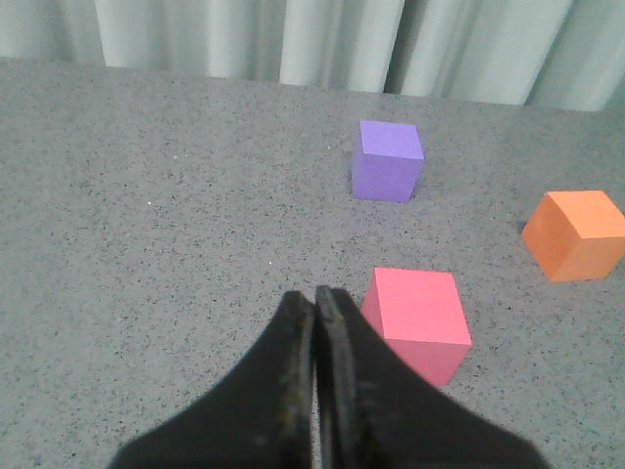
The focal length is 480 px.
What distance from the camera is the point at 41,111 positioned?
1.774 feet

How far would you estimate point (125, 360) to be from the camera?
0.34 m

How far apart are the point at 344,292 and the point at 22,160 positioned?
47.7 cm

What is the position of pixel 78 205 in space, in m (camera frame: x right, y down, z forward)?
(-0.217, -0.007, 0.445)

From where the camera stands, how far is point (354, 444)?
0.07 meters

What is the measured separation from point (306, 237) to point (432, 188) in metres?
0.17

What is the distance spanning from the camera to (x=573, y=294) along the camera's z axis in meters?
0.44

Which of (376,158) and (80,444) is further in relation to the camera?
(376,158)

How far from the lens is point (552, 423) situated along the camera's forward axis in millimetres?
349

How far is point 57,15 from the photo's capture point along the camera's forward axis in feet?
2.05

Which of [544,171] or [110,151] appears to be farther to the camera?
[544,171]

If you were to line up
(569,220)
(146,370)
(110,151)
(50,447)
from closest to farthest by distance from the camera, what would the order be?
(50,447) < (146,370) < (569,220) < (110,151)

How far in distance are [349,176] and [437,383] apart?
9.48 inches

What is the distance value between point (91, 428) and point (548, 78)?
0.72 metres

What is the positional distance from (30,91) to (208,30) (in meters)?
0.22

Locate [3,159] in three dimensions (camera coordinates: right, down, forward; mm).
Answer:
(-306, -52, 477)

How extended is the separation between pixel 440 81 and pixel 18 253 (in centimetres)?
56.4

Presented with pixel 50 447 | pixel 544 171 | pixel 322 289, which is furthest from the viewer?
pixel 544 171

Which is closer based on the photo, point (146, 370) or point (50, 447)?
point (50, 447)

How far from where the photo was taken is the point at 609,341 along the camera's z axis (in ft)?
1.34

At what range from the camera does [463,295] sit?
0.42 metres

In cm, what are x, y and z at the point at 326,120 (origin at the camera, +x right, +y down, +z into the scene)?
(1.7, -11.5, 59.9)

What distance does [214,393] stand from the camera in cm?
7.0
